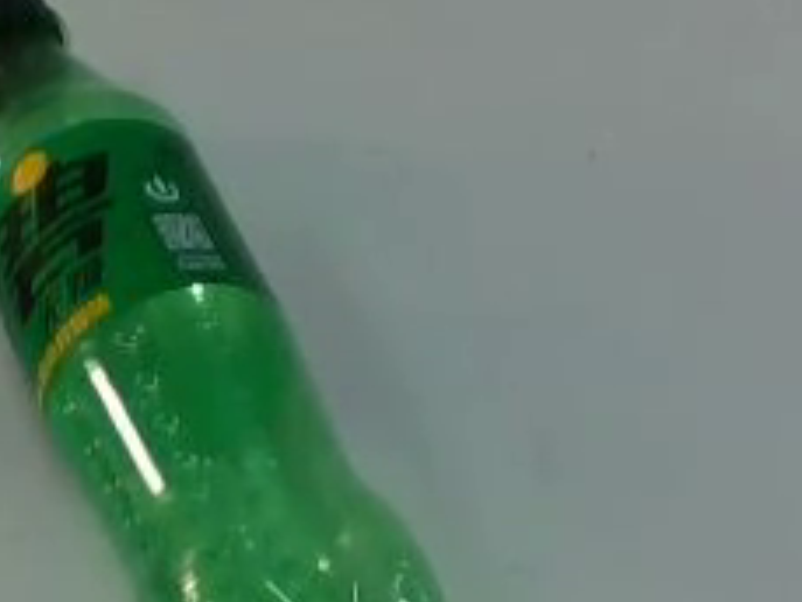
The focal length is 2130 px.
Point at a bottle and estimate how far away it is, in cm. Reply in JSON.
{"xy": [288, 596], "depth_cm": 43.8}
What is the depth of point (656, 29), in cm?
62.1
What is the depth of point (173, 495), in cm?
45.5
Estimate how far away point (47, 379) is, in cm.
48.0
